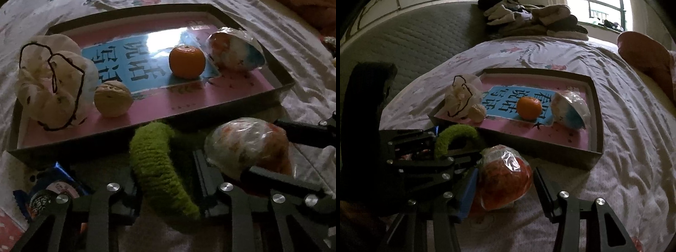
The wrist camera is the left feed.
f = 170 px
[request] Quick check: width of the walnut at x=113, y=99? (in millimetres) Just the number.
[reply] 33
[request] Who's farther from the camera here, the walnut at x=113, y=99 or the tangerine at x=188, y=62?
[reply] tangerine
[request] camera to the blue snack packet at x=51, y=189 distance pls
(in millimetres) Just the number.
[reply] 88
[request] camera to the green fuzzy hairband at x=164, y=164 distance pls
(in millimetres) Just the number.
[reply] 86
